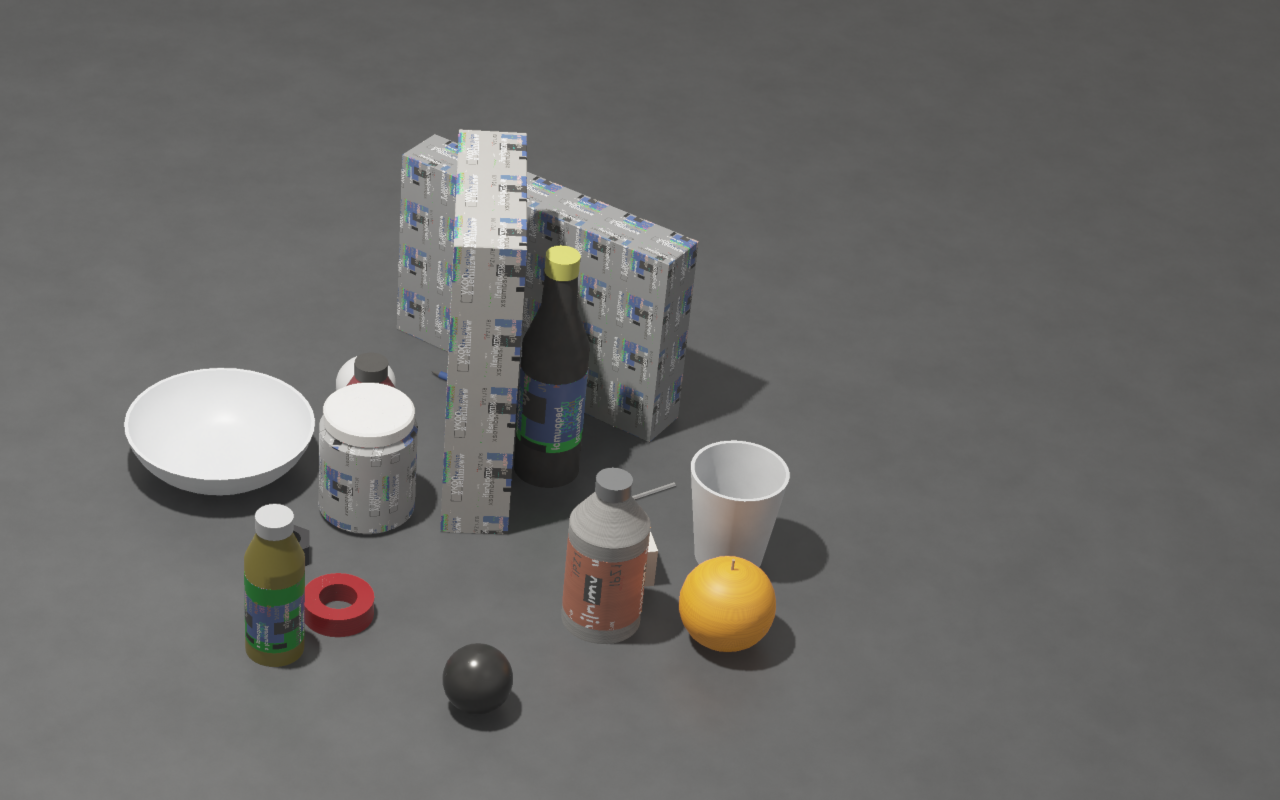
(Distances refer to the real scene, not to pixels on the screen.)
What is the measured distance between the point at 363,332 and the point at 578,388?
0.319 meters

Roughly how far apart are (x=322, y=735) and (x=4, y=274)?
729 millimetres

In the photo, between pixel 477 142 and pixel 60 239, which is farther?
pixel 60 239

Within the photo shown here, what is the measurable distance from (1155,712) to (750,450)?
16.10 inches

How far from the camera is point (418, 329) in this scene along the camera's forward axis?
7.744ft

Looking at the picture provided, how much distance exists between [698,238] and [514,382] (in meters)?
0.574

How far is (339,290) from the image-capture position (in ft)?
7.954

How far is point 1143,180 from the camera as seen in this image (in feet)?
9.009

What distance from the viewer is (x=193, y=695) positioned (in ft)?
6.347

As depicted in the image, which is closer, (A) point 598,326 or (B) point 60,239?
(A) point 598,326

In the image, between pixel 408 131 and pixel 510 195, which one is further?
pixel 408 131

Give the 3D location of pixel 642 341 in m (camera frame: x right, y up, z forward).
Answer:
(0.002, 0.053, 2.206)

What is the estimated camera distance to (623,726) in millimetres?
1948

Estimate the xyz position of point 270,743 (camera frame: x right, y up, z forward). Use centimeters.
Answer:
(-29.0, -27.0, 189.8)

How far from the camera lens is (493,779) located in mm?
1887

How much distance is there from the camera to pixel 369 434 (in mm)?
2052

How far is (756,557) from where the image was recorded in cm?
210.5
